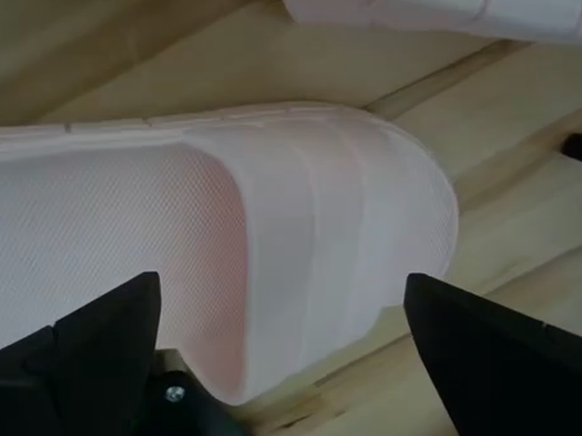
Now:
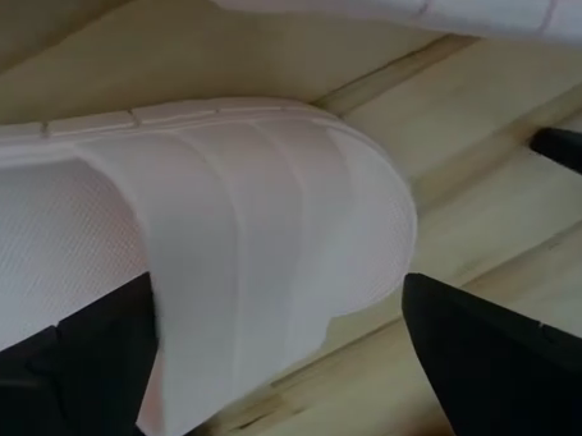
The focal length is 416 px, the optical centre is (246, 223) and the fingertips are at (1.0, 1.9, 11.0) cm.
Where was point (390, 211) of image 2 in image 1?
[436, 205]
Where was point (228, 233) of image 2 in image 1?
[309, 209]
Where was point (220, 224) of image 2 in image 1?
[303, 201]
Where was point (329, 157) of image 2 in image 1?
[384, 152]
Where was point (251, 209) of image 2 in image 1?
[326, 190]
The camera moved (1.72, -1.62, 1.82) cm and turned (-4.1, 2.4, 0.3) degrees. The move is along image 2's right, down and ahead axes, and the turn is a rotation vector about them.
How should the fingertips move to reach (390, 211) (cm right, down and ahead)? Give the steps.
Same point in image 1: (436, 205)
Lens distortion: small
With the camera's turn undone = (436, 205) rotated by (4.1, -2.4, -0.3) degrees = (416, 175)
Parallax in y = 175 - 211 = -36 px
Pixels from centre = 175 - 223 = -48 px
Depth = (focal length * move down - pixels from centre * move ahead) / parallax = (416 * (-1.62) - (-48) * 1.82) / (-36) = (-673.92 - (-87.36)) / (-36) = -586.56 / (-36) = 16.3 cm
Right of the camera = (x - centre x) * depth / focal length = (390 - 246) * 16.3 / 416 = 5.6 cm
Down from the camera = (y - centre y) * depth / focal length = (211 - 223) * 16.3 / 416 = -0.5 cm
Offset = (right, down, depth) - fingertips = (5.6, -0.5, 16.3) - (1.0, 1.9, 11.0) = (4.6, -2.4, 5.3) cm
Is that point where the fingertips would close? no
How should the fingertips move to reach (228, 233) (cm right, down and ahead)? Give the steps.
Same point in image 1: (309, 209)
Lens distortion: small
With the camera's turn undone = (309, 209) rotated by (4.1, -2.4, -0.3) degrees = (291, 179)
Parallax in x = 291 - 228 = 63 px
Pixels from centre = 291 - 246 = 45 px
Depth = (focal length * move right - pixels from centre * move ahead) / parallax = (416 * 1.72 - 45 * 1.82) / 63 = (715.52 - 81.9) / 63 = 633.62 / 63 = 10.1 cm
Right of the camera = (x - centre x) * depth / focal length = (228 - 246) * 10.1 / 416 = -0.4 cm
Down from the camera = (y - centre y) * depth / focal length = (233 - 223) * 10.1 / 416 = 0.2 cm
Offset = (right, down, depth) - fingertips = (-0.4, 0.2, 10.1) - (1.0, 1.9, 11.0) = (-1.4, -1.7, -0.9) cm
Is that point where the fingertips would close? no
